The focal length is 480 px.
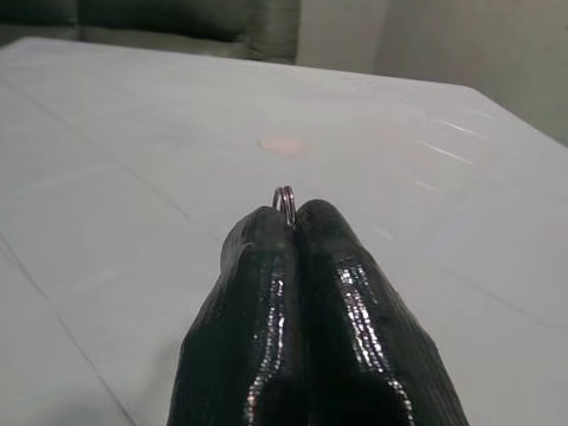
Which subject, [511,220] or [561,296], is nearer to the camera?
[561,296]

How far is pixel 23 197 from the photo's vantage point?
1.061 feet

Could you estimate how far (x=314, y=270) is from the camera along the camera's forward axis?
7.4cm

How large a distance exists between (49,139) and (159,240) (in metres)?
0.193

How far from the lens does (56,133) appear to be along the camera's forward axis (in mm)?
429

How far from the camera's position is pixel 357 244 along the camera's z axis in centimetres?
8.1

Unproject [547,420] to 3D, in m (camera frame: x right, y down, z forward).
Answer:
(0.122, 0.096, 0.234)

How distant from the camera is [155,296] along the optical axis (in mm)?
257

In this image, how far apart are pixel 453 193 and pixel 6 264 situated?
0.374 meters

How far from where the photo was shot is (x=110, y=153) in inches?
16.13

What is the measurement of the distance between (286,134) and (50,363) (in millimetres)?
368

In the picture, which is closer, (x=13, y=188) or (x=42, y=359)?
(x=42, y=359)

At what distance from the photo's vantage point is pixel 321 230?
0.274ft

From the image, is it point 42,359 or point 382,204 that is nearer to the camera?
point 42,359

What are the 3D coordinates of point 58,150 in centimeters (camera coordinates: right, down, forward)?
(-19.5, -5.3, 39.7)

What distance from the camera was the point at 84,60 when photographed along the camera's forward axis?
0.811 metres

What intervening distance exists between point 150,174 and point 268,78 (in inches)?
20.39
